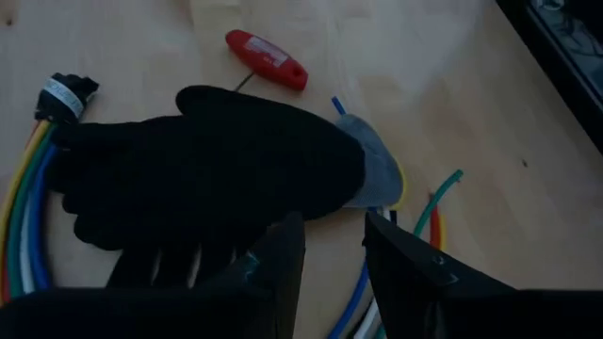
If paint floods the photo upward from the bottom, does the black glove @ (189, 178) stay clear of it longer than the red handle?
Options: yes | no
no
Annotating this image, I draw a line starting at the black glove and ending at the gripper. Does it head left or right?
Options: left | right
right
